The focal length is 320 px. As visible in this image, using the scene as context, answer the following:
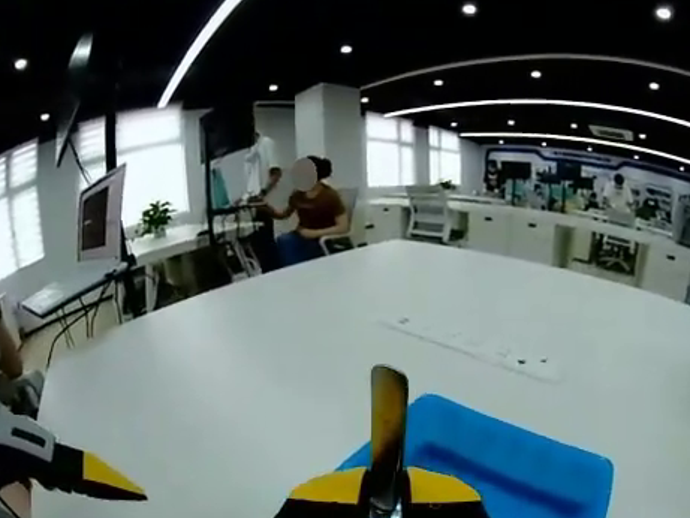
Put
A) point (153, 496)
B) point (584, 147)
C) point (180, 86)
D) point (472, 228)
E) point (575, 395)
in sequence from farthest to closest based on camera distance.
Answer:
point (584, 147), point (180, 86), point (472, 228), point (575, 395), point (153, 496)

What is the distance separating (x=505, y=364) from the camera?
1.128 feet

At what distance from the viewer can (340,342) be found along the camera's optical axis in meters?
0.44

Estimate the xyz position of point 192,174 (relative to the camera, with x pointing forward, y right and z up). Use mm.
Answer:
(3542, -1908, 1116)

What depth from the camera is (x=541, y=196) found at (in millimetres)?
3917

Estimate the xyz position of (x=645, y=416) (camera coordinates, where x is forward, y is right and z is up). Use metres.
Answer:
(0.193, 0.330, -0.157)

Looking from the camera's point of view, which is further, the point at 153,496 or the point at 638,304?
the point at 638,304

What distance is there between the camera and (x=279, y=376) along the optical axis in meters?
0.37

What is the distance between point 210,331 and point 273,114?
13.822 feet

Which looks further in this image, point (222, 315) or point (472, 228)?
point (472, 228)

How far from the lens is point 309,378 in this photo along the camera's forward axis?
0.36 metres

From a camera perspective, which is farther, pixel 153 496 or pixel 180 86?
pixel 180 86

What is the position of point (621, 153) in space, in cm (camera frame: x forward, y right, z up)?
(350.8, 438.5, 204.6)

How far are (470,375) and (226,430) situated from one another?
28.4 cm

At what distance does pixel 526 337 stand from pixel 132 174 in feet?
13.47

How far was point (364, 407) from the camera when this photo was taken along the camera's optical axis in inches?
11.74

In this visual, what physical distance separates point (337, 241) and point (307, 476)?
6.230 feet

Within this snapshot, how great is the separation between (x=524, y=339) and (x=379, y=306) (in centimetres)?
25.9

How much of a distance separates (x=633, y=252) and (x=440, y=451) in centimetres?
402.0

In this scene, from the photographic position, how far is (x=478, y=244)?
2.47m

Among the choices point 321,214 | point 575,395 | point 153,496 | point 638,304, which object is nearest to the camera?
point 153,496

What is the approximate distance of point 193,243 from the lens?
191.8 cm

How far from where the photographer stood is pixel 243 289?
0.72 m
